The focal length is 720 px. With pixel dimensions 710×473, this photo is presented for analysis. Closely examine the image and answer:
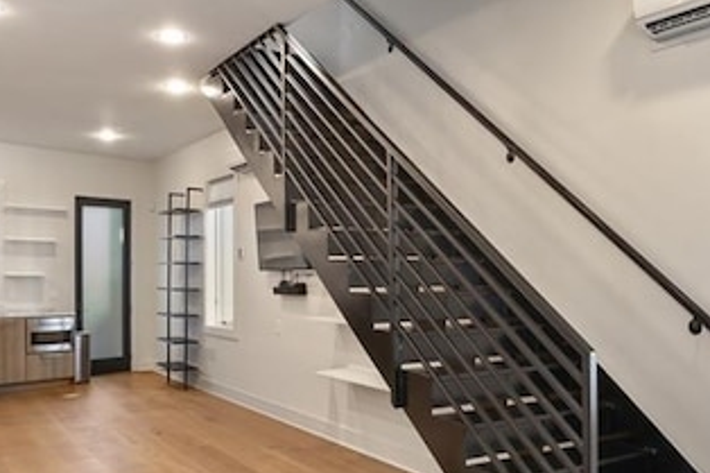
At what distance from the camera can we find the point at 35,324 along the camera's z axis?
323 inches

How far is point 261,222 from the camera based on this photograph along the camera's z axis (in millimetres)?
6623

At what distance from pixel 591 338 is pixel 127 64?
394 centimetres

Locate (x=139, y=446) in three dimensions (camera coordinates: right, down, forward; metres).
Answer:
(-1.62, 1.60, 5.39)

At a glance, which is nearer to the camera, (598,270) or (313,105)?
(598,270)

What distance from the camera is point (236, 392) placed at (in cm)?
732

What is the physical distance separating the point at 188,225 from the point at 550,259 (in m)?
5.71

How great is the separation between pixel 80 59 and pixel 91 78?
0.48m

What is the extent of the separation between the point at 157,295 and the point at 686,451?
25.8ft

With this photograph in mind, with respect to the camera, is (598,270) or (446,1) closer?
(598,270)

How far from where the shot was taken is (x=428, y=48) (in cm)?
482

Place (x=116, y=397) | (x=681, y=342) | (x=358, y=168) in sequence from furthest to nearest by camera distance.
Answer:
1. (x=116, y=397)
2. (x=358, y=168)
3. (x=681, y=342)

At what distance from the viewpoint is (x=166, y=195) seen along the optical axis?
31.4 feet

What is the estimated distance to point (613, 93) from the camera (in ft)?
11.4

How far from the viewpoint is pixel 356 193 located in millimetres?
4246

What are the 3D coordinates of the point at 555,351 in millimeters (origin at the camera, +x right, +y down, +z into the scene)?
(788, 455, 2753)

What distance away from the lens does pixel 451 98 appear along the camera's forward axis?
14.9ft

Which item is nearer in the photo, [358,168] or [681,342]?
[681,342]

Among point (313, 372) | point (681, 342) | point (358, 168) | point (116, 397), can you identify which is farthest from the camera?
point (116, 397)

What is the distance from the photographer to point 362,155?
4389mm

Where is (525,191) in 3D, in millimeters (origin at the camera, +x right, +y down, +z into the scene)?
(953, -244, 3974)

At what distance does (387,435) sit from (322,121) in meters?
2.19

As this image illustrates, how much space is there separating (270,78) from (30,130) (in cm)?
426
